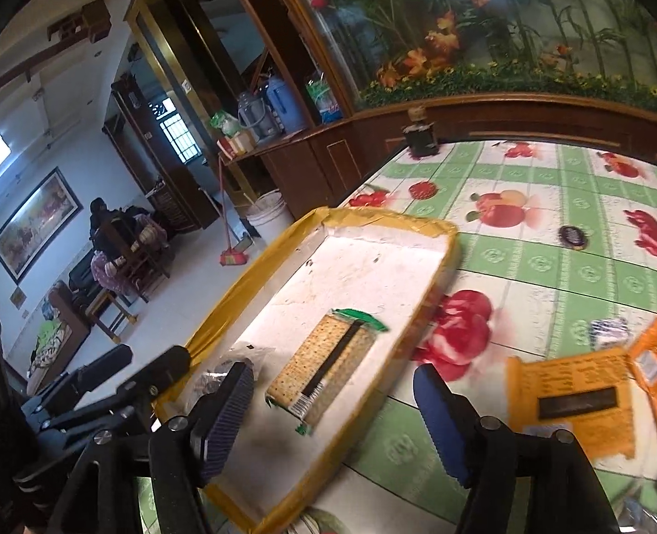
The depth of point column 369, row 143 is 1.31 m.
The distance of point column 185, row 393 from point column 498, row 155 is about 0.56 m.
Of point column 171, row 76 and point column 136, row 413, the more distant from the viewpoint is point column 171, row 76.
From the viewpoint of this photo, point column 97, row 266 is 2.36 m away.
